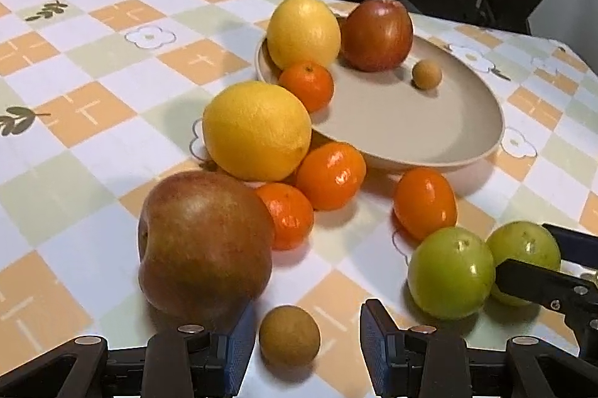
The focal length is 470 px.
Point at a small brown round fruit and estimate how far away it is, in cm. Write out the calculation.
Pixel: (288, 333)
Endpoints: (289, 305), (289, 367)
Apparent span = 367 - 305 = 62 px
Physical span ≈ 2.7 cm
Distance = focal length × physical span / apparent span = 470 × 2.7 / 62 = 20.5 cm
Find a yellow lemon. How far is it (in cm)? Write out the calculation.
Pixel: (257, 129)
Endpoints: (203, 131), (311, 131)
Apparent span = 311 - 203 = 108 px
Physical span ≈ 5.9 cm
Distance = focal length × physical span / apparent span = 470 × 5.9 / 108 = 25.7 cm
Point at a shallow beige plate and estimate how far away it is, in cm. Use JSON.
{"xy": [400, 126], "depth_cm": 34.3}
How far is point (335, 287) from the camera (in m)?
0.240
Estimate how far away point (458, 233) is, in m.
0.220
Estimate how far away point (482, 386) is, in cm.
9.6
